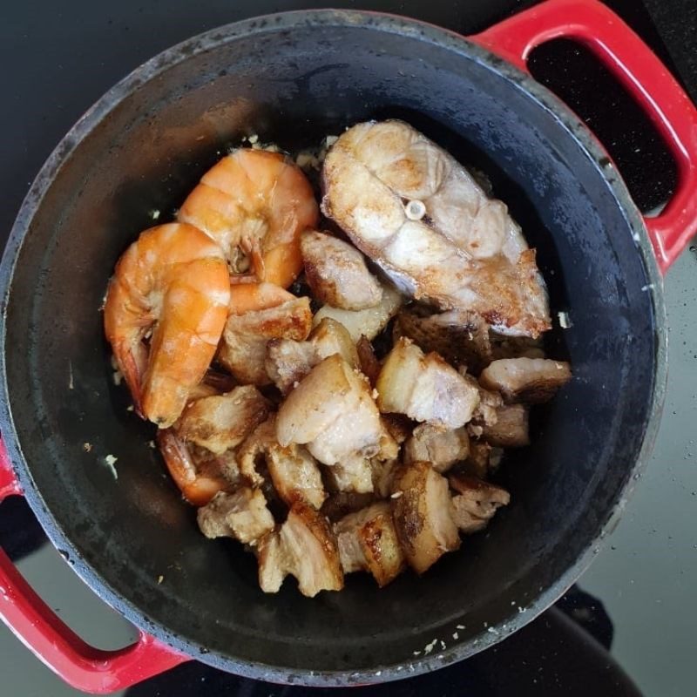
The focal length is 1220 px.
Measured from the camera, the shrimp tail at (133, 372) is 461 mm away.
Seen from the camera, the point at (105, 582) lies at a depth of 416 mm.
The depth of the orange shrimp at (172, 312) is 443 mm.
